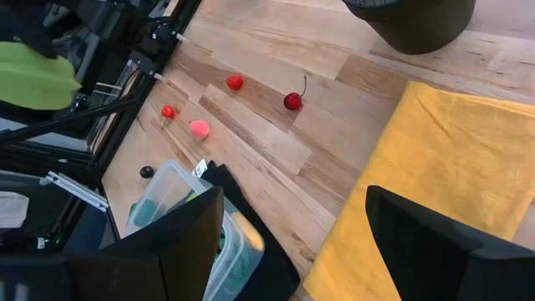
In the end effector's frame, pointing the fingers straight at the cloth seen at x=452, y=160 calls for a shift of 14.0 cm to the right and 3.1 cm down.
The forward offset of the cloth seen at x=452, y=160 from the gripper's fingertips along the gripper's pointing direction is 11.4 cm.
